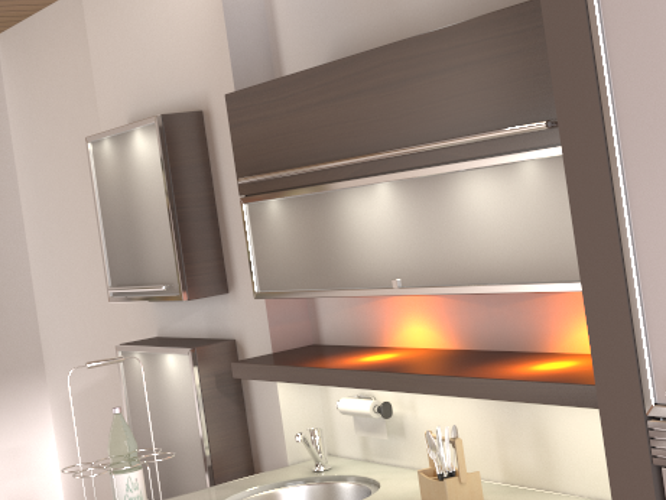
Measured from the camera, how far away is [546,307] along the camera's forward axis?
3.14 m

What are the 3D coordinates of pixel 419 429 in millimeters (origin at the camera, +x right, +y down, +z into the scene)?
(244, 507, 3648)

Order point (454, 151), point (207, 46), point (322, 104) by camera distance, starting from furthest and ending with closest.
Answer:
point (207, 46), point (322, 104), point (454, 151)

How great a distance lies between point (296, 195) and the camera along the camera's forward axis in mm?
3424

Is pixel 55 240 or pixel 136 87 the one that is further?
pixel 55 240

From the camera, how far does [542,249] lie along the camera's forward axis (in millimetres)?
2668

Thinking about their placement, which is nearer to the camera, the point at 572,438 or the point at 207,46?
the point at 572,438

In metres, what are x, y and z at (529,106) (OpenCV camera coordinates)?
(0.40, -0.30, 2.63)

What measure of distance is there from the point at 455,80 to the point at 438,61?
0.23 ft

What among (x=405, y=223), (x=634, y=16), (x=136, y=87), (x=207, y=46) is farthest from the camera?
(x=136, y=87)

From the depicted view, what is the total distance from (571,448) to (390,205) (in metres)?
0.73

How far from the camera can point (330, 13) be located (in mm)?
3722

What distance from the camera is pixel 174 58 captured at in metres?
4.25

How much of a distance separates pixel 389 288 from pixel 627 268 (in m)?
1.10

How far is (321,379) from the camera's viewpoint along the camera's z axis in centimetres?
347

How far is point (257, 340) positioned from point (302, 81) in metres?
1.03

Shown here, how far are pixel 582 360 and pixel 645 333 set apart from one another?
884 mm

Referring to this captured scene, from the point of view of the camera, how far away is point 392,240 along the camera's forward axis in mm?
3102

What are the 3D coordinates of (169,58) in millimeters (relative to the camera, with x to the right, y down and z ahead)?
(-548, -643, 4272)

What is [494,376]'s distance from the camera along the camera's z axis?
2902mm

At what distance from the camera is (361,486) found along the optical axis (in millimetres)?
3663

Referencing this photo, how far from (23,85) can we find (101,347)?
51.0 inches

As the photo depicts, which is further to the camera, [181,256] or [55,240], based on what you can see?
[55,240]
